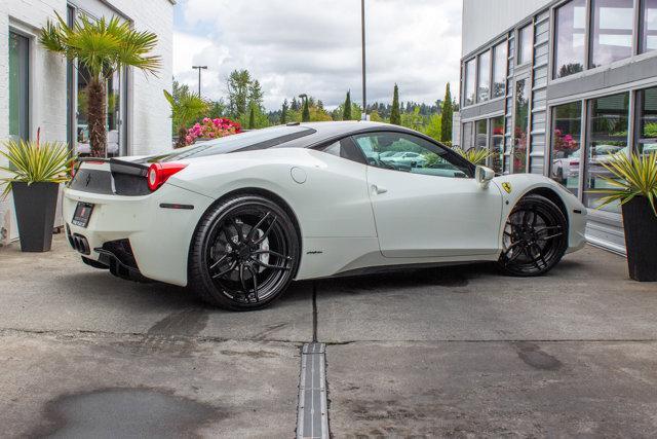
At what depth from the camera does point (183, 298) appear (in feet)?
17.7

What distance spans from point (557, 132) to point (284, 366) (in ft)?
29.8

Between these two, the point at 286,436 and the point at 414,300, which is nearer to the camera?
the point at 286,436

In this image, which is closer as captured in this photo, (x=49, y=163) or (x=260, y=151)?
(x=260, y=151)

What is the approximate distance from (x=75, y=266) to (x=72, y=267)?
2.2 inches

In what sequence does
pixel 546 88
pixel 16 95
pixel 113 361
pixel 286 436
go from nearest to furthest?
pixel 286 436, pixel 113 361, pixel 16 95, pixel 546 88

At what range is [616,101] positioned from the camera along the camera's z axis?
9.38m

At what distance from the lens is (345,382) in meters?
3.56

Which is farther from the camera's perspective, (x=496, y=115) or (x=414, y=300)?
(x=496, y=115)

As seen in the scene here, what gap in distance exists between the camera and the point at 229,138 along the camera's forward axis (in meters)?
5.71

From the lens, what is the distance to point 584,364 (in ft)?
12.7

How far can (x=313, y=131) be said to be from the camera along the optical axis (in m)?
5.62

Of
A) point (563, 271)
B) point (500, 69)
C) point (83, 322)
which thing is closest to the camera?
point (83, 322)

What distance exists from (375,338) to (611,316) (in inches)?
67.2

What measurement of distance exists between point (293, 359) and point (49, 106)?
6.87 meters

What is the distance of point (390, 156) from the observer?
18.9ft

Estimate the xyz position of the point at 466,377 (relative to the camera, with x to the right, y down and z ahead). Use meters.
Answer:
(0.65, 0.75, 3.64)

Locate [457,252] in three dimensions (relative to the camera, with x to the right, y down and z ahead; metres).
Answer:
(1.00, 0.26, 5.97)

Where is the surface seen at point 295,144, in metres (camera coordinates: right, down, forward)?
(-0.24, -0.53, 5.42)

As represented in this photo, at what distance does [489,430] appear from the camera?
298 cm

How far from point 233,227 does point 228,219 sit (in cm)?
12

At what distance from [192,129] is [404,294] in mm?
13031

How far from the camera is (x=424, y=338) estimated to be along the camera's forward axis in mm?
4371
